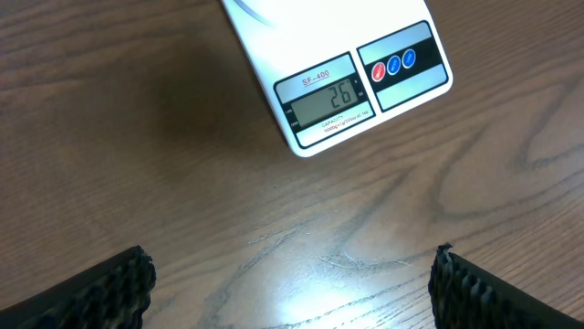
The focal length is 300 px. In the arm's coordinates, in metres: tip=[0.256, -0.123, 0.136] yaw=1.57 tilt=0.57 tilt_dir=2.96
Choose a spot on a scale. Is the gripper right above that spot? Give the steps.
Scale: pixel (348, 56)
Going straight down, the gripper lands at: (271, 224)
Offset right in the image ≈ 0.056 m
Offset up in the image ≈ 0.133 m
Image right, in the arm's axes = (cos(yaw), sin(yaw)) = (cos(1.57), sin(1.57)) = (0.001, 1.000)
Image up, in the arm's axes = (-sin(yaw), cos(yaw)) = (-1.000, 0.001)
Move = offset right * image right + offset up * image up = 0.056 * (0.001, 1.000) + 0.133 * (-1.000, 0.001) = (-0.133, 0.056) m
Target = tip + move = (0.256, -0.123) + (-0.133, 0.056) = (0.123, -0.067) m
Distance to move = sqrt((-0.133)^2 + 0.056^2) = 0.144 m
Lined up (within 0.02 m)? 0.144 >= 0.02, so no
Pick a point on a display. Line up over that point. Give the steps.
Display: pixel (333, 99)
Going straight down, the gripper lands at: (271, 224)
Offset right in the image ≈ 0.045 m
Offset up in the image ≈ 0.099 m
Image right, in the arm's axes = (cos(yaw), sin(yaw)) = (cos(1.57), sin(1.57)) = (0.001, 1.000)
Image up, in the arm's axes = (-sin(yaw), cos(yaw)) = (-1.000, 0.001)
Move = offset right * image right + offset up * image up = 0.045 * (0.001, 1.000) + 0.099 * (-1.000, 0.001) = (-0.099, 0.045) m
Target = tip + move = (0.256, -0.123) + (-0.099, 0.045) = (0.157, -0.078) m
Distance to move = sqrt((-0.099)^2 + 0.045^2) = 0.109 m
Lined up already (within 0.02 m)? 0.109 >= 0.02, so no
